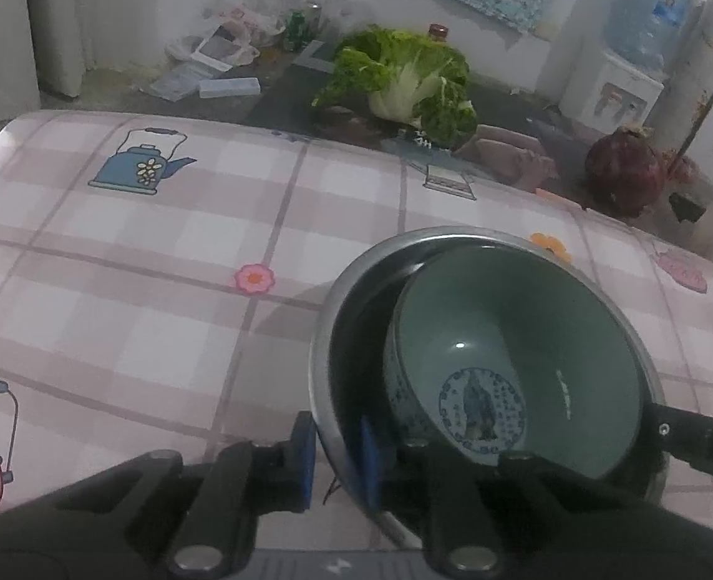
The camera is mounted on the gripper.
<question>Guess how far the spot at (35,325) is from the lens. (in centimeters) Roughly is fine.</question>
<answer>20 cm from the camera.</answer>
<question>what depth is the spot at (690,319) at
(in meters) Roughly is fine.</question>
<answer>0.31 m from the camera.</answer>
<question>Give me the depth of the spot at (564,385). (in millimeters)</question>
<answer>It's about 204 mm away.</answer>
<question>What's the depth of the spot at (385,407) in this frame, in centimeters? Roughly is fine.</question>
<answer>Its depth is about 16 cm.</answer>
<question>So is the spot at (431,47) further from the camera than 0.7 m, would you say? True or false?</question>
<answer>False.</answer>
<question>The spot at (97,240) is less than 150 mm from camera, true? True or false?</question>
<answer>False.</answer>
